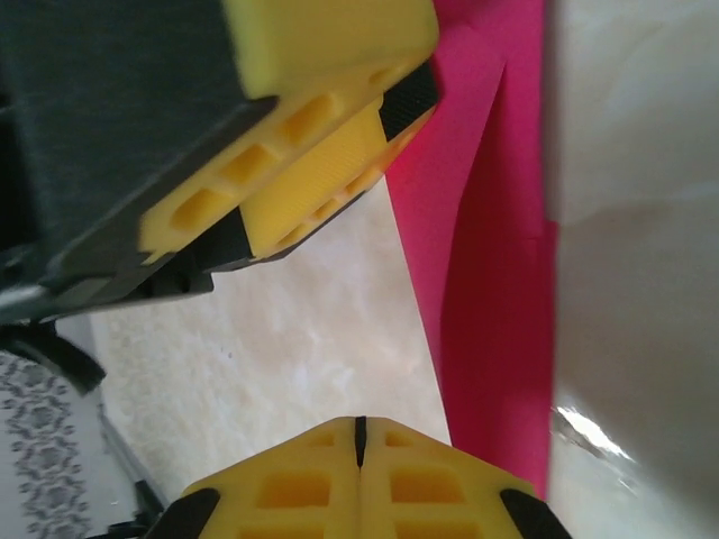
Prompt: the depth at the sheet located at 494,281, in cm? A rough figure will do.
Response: 10 cm.

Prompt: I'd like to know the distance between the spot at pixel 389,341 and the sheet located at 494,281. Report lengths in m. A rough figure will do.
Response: Approximately 0.05 m.

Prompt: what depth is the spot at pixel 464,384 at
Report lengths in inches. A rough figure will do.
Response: Approximately 5 in.

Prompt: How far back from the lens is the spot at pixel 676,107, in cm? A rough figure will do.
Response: 7 cm or so.

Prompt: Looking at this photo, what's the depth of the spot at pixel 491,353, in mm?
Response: 108 mm from the camera.

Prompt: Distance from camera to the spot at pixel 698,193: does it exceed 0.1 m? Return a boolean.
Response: false

